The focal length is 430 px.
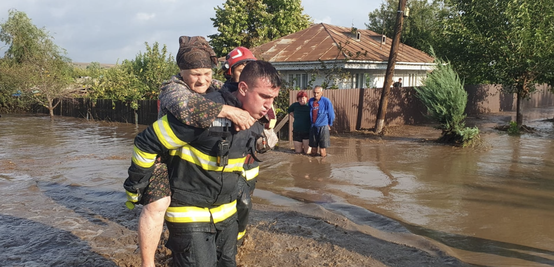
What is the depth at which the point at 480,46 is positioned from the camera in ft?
46.4

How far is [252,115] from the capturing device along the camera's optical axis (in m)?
2.67

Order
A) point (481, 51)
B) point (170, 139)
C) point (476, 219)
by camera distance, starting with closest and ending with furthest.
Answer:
point (170, 139)
point (476, 219)
point (481, 51)

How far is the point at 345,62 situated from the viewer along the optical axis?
16922 millimetres

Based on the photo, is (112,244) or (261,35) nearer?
(112,244)

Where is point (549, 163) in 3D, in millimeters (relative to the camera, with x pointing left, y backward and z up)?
(-5889, -9352, -648)

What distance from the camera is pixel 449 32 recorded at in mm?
14648

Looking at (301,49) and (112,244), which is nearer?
(112,244)

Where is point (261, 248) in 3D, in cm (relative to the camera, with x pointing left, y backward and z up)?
(16, -457, -122)

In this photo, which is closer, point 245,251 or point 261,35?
point 245,251

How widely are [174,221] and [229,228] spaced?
401mm

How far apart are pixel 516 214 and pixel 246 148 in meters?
4.75

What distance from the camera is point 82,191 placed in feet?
23.4

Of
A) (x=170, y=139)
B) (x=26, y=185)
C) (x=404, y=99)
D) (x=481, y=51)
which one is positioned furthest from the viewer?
(x=404, y=99)

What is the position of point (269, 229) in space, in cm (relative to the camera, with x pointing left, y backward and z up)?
(9, -514, -114)

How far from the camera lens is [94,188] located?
24.1ft

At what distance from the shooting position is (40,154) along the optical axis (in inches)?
435

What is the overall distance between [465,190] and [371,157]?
11.2 ft

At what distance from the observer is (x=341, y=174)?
8562mm

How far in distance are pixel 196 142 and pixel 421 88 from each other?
437 inches

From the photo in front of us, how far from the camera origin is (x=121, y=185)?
24.9 feet

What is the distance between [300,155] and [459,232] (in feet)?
18.6

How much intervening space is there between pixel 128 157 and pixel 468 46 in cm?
1116
